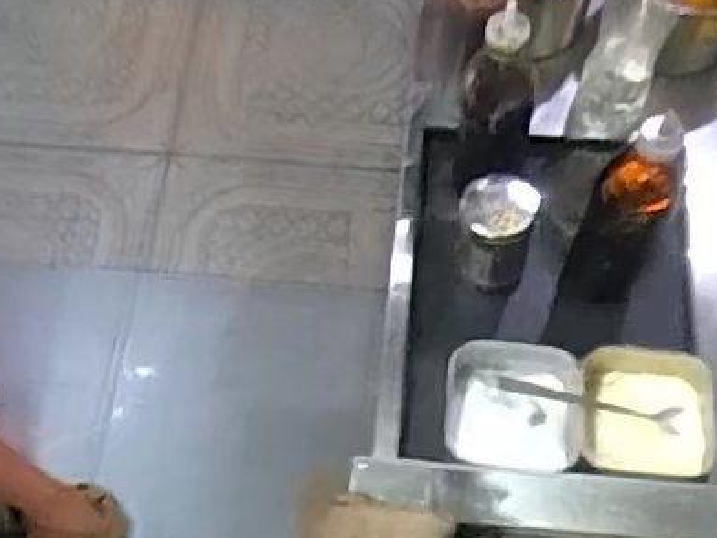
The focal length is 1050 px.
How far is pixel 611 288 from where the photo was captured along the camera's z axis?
88.7 centimetres

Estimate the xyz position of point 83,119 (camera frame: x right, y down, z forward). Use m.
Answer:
(-0.508, -0.276, 1.950)

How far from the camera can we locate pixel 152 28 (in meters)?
2.04

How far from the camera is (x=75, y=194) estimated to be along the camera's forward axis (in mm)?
1843

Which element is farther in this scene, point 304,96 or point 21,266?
point 304,96

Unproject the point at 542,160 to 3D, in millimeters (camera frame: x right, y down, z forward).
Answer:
(173, -102, 982)

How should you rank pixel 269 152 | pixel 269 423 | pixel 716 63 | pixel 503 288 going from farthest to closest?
pixel 269 152, pixel 269 423, pixel 716 63, pixel 503 288

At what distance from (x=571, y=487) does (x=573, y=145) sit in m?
0.34

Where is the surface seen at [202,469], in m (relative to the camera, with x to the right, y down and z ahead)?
(-0.243, 0.313, 1.637)

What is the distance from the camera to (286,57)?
198.4 cm

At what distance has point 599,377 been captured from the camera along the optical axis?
876 mm

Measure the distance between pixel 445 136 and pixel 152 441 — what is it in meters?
0.88

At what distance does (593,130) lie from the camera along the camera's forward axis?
99.9 centimetres

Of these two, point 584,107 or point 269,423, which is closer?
point 584,107

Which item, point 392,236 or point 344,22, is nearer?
point 392,236

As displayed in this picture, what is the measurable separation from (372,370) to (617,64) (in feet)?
2.84

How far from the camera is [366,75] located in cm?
193.9

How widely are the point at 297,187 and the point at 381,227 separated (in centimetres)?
17.6

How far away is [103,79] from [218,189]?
34.2 centimetres

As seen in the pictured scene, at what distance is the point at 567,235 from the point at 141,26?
1312mm

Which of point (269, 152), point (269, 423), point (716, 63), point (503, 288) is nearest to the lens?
point (503, 288)

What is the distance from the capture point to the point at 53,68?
199.6 cm

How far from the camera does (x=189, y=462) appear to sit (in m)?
1.64
